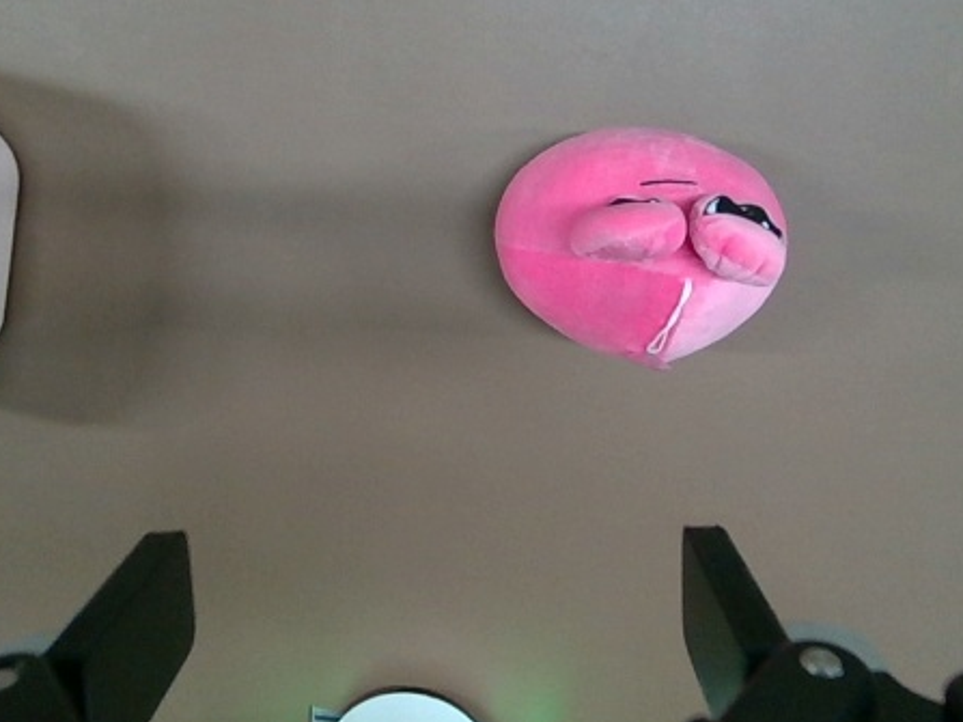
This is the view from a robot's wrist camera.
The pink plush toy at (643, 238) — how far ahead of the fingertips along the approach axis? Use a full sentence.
The gripper's remaining advance to be level with the pink plush toy at (643, 238) is 272 millimeters.

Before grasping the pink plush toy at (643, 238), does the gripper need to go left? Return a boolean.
false

